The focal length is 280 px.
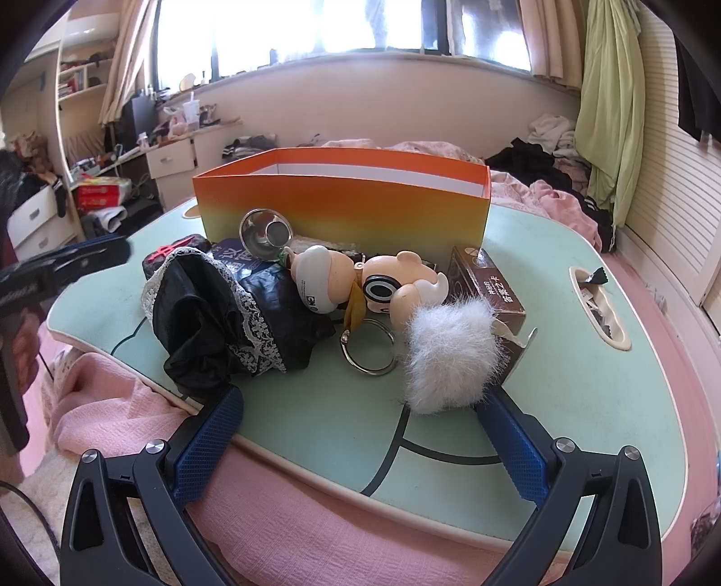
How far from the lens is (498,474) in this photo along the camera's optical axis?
0.275 feet

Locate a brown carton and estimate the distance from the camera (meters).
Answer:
(491, 284), 0.110 meters

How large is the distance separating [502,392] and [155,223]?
0.435m

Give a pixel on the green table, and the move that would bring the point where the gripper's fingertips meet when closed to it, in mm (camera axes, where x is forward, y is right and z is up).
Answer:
(563,361), offset (-5, 115, 6)

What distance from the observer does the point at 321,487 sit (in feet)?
0.279

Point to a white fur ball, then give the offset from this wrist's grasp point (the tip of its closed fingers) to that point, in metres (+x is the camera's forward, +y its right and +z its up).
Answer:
(451, 356), offset (-0.047, 0.027, 0.021)

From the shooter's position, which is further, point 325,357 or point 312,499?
point 325,357

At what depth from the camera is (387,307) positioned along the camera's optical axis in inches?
4.47

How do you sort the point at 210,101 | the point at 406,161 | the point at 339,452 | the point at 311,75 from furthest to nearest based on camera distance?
1. the point at 210,101
2. the point at 311,75
3. the point at 406,161
4. the point at 339,452

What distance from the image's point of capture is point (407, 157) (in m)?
0.237

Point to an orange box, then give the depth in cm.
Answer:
[343,208], 15.8 cm

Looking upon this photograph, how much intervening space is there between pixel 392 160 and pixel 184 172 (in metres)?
1.342

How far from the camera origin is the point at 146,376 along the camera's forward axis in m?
0.119

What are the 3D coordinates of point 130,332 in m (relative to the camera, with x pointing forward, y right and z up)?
(0.145, -0.161, -0.018)

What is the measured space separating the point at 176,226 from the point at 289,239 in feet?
0.766

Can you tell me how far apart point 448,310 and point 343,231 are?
0.323 feet

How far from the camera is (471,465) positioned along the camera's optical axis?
89 millimetres

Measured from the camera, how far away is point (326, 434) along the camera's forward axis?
103 millimetres

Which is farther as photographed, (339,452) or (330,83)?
(330,83)

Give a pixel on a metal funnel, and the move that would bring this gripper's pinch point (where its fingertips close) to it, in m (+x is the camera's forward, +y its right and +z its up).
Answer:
[266, 235], offset (0.030, -0.058, 0.080)

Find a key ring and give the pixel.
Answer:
(370,352)

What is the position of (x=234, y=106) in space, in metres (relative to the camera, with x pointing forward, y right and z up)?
(1.169, -0.724, 1.153)

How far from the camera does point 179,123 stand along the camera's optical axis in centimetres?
105.7
